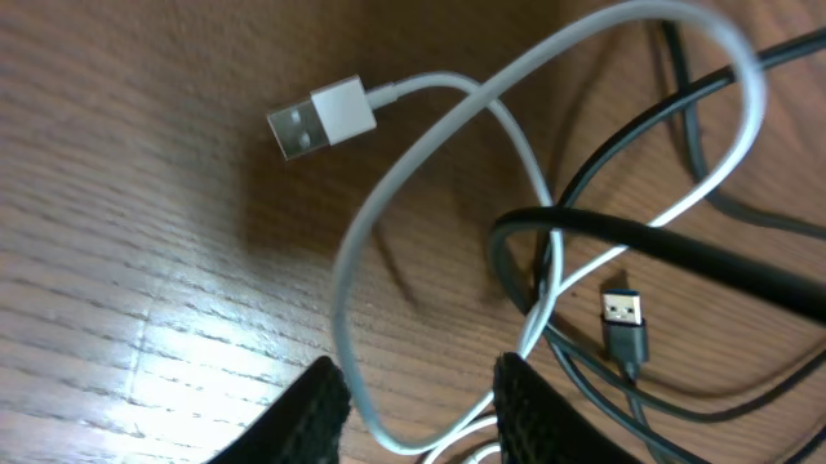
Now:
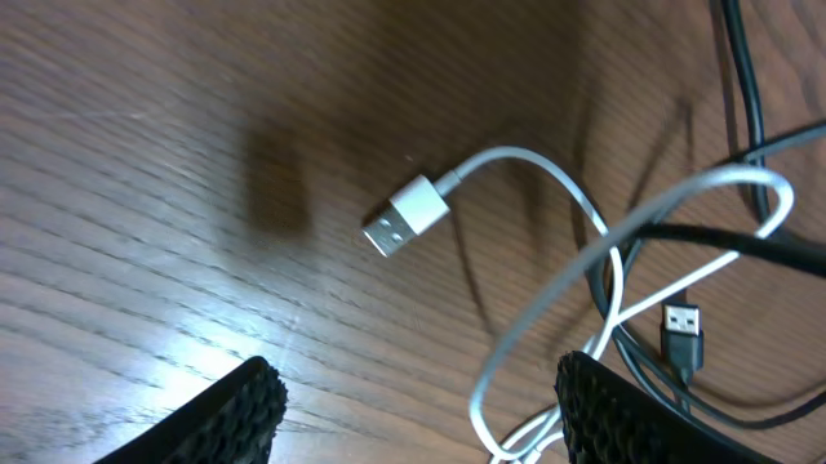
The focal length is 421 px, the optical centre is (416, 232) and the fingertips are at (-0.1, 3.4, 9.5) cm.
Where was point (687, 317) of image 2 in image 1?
[626, 306]
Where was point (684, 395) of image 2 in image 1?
[632, 393]
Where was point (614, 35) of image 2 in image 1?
out of view
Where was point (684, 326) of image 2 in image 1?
[625, 316]
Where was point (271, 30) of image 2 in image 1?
out of view
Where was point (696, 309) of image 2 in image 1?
[637, 297]
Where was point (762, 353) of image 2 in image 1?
[720, 338]
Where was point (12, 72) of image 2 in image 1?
out of view
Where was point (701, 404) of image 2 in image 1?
[654, 401]
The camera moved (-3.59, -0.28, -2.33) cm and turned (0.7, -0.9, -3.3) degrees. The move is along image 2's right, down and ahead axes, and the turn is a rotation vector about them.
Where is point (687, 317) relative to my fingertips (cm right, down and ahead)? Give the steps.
Match in image 1: (626, 306)
Lens distortion: small
Corrected for the turn = (626, 306) rotated by (-0.7, 0.9, 3.3) degrees = (630, 324)
Disparity in x = 630 − 687 = -57 px
Pixels from centre = 630 − 416 = 214 px
Depth = (focal length × move right − pixels from centre × move ahead) / disparity = (421 × (-3.59) − 214 × (-2.33)) / (-57) = (-1511.39 − (-498.62)) / (-57) = -1012.77 / (-57) = 17.8 cm
Right of the camera = (x − centre x) × depth / focal length = (687 − 416) × 17.8 / 421 = 11.5 cm
Down from the camera = (y − centre y) × depth / focal length = (317 − 232) × 17.8 / 421 = 3.6 cm
Offset = (right, down, depth) − fingertips = (11.5, 3.6, 17.8) − (-0.1, 3.4, 9.5) = (11.6, 0.2, 8.3) cm
Would closing now pinch that exact spot? no
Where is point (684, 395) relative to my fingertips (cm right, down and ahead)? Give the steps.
Match in image 1: (632, 393)
Lens distortion: small
Corrected for the turn = (632, 393) rotated by (-0.7, 0.9, 3.3) degrees = (632, 413)
Disparity in x = 632 − 684 = -52 px
Pixels from centre = 632 − 416 = 216 px
Depth = (focal length × move right − pixels from centre × move ahead) / disparity = (421 × (-3.59) − 216 × (-2.33)) / (-52) = (-1511.39 − (-503.28)) / (-52) = -1008.11 / (-52) = 19.4 cm
Right of the camera ≈ 12.5 cm
Down from the camera ≈ 7.6 cm
Offset = (right, down, depth) − fingertips = (12.5, 7.6, 19.4) − (-0.1, 3.4, 9.5) = (12.6, 4.2, 9.9) cm
Would closing now pinch that exact spot? no
